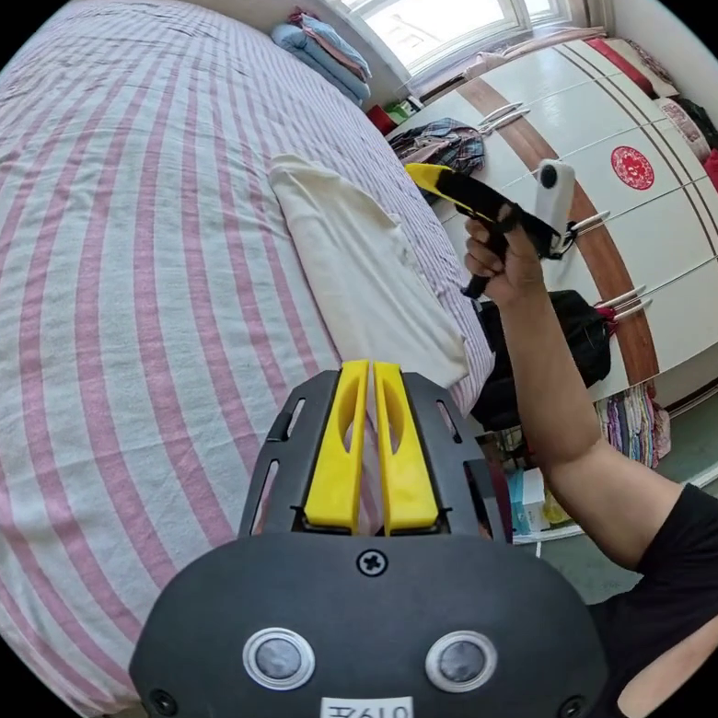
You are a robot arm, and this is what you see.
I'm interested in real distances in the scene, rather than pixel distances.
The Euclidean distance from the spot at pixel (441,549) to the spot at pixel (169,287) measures 0.239 m.
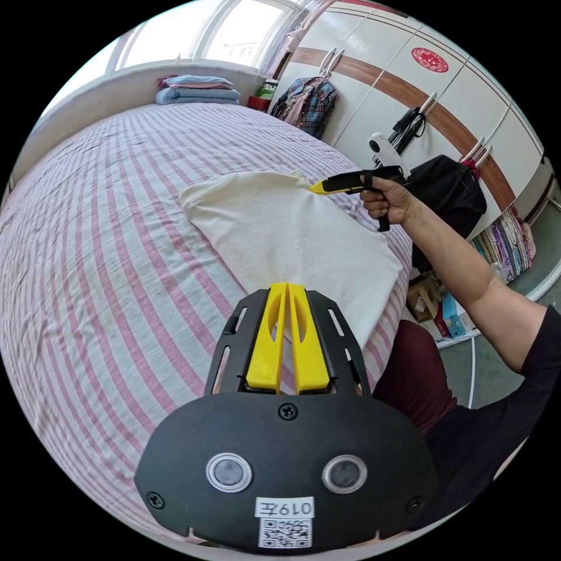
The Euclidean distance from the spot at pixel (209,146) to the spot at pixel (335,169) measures 0.572 m.
